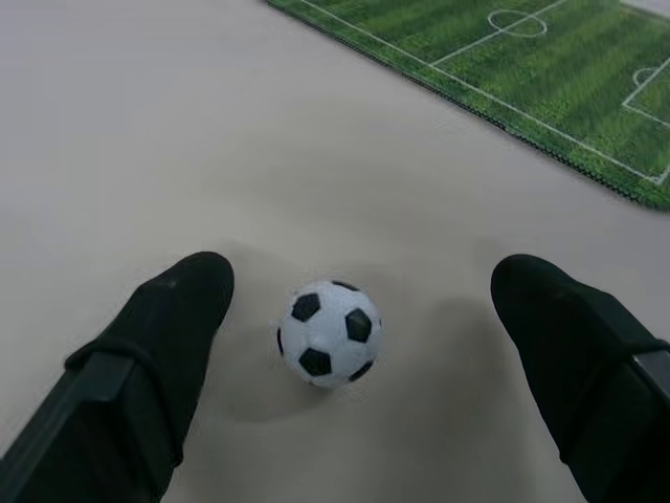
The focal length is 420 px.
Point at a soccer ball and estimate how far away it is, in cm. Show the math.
Location: (329, 334)
Edges: (310, 383), (351, 285)
Size in pixels = sqrt((351 - 310)^2 + (383 - 285)^2) = 106 px
Physical size: about 2.2 cm
Depth = focal length * physical size / size in pixels = 420 * 2.2 / 106 = 8.7 cm
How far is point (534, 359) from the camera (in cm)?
8.2
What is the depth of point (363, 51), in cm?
19.1
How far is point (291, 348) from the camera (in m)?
0.09
